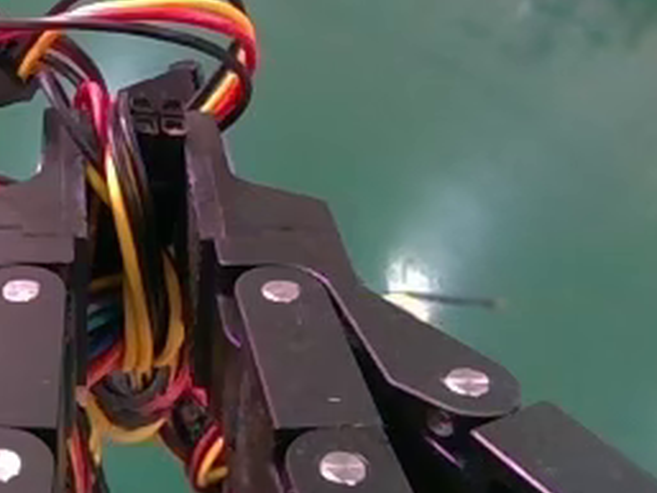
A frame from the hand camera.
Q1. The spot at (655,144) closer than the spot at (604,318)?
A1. No

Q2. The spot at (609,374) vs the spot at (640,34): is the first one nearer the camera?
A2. Yes

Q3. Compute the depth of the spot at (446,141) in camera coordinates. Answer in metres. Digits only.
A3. 2.68

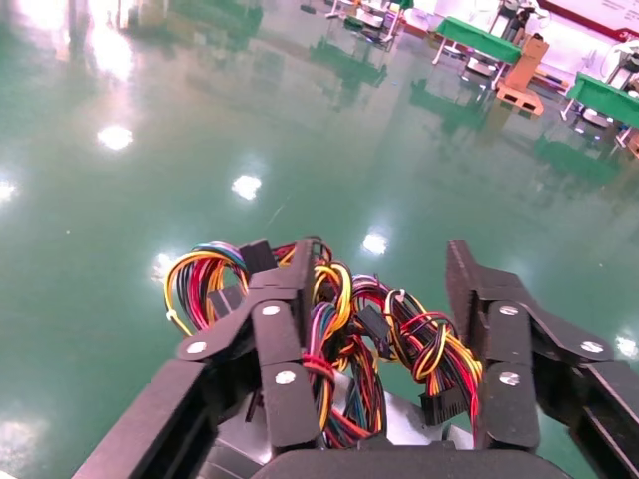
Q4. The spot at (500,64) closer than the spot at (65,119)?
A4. No

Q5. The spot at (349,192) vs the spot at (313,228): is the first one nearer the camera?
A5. No

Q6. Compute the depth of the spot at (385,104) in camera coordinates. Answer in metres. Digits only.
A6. 3.75

